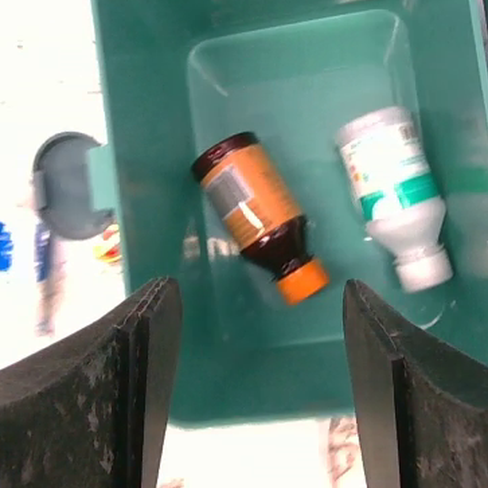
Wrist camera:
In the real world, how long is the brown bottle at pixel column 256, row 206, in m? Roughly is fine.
around 0.10 meters

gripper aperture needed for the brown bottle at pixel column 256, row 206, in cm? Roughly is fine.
around 4 centimeters

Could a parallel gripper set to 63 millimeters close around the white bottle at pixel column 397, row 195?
yes

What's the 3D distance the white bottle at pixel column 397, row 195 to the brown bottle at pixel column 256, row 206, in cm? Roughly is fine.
around 8 centimeters

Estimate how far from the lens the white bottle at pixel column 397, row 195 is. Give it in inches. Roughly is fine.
around 11 inches

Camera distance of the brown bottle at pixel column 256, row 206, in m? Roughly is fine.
around 0.29 meters

